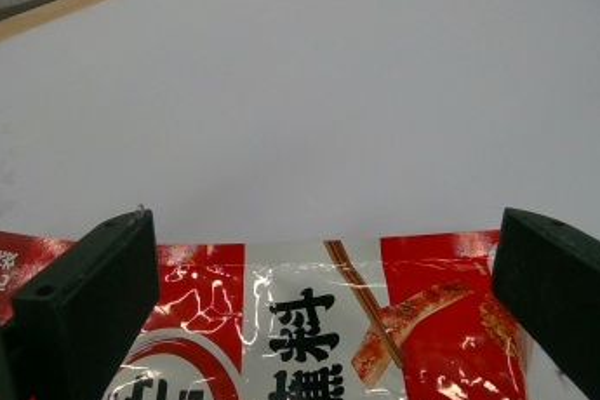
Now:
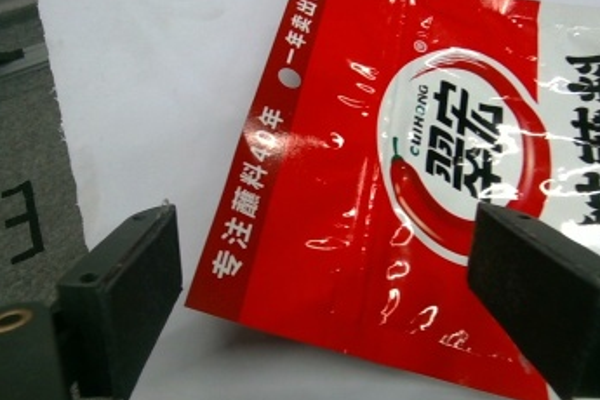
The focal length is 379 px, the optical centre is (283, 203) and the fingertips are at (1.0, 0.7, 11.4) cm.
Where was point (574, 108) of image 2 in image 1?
[274, 374]
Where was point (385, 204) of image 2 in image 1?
out of view
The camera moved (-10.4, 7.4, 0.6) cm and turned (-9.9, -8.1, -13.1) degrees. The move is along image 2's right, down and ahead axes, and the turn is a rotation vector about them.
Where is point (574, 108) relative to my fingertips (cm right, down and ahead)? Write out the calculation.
In image 1: (274, 374)
Lens distortion: small
Corrected for the turn = (274, 374) rotated by (9.9, 8.1, 13.1) degrees = (297, 301)
Disparity in x = 297 - 574 = -277 px
Pixels from centre = 297 - 283 = 14 px
Depth = (focal length * move right - pixels from centre * move ahead) / disparity = (379 * (-10.4) - 14 * 0.6) / (-277) = (-3941.6 - 8.4) / (-277) = -3950 / (-277) = 14.3 cm
Right of the camera = (x - centre x) * depth / focal length = (574 - 283) * 14.3 / 379 = 11.0 cm
Down from the camera = (y - centre y) * depth / focal length = (108 - 203) * 14.3 / 379 = -3.6 cm
From the fingertips = (right, down, depth) - fingertips = (11.0, -3.6, 14.3) - (1.0, 0.7, 11.4) = (10.0, -4.3, 2.9) cm
Between the fingers? no
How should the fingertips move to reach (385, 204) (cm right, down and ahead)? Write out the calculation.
In image 1: out of view, so can't triangulate
Depth by eye ~ 12.4 cm
Right of the camera = (x - centre x) * depth / focal length = (385 - 283) * 12.4 / 379 = 3.3 cm
Down from the camera = (y - centre y) * depth / focal length = (204 - 203) * 12.4 / 379 = 0.0 cm
From the fingertips = (right, down, depth) - fingertips = (3.3, 0.0, 12.4) - (1.0, 0.7, 11.4) = (2.3, -0.7, 1.0) cm
Between the fingers? maybe
